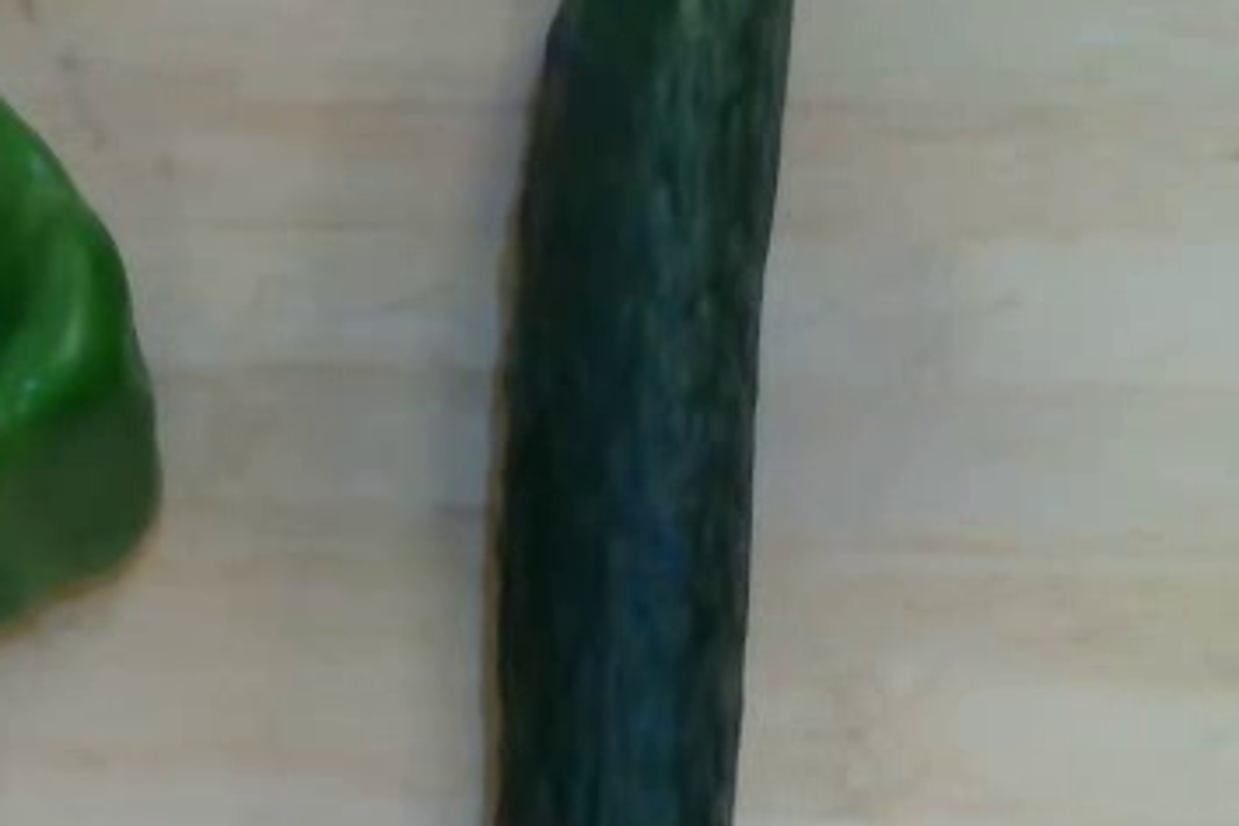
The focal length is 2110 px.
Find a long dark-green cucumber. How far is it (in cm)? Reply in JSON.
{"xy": [631, 603], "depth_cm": 30.3}
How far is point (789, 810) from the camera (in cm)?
33.1
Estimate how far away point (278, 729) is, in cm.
34.3
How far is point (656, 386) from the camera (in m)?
0.310
